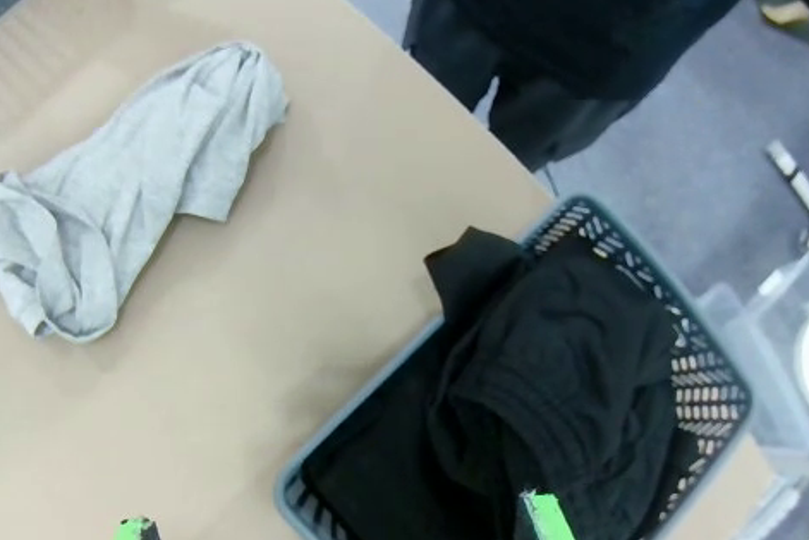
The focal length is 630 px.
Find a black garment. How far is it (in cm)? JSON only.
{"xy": [552, 399], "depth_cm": 35.2}
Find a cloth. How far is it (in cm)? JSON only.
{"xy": [71, 231], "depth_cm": 46.0}
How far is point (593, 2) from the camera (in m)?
0.47
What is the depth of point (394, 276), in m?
0.52
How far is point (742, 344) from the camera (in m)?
1.37
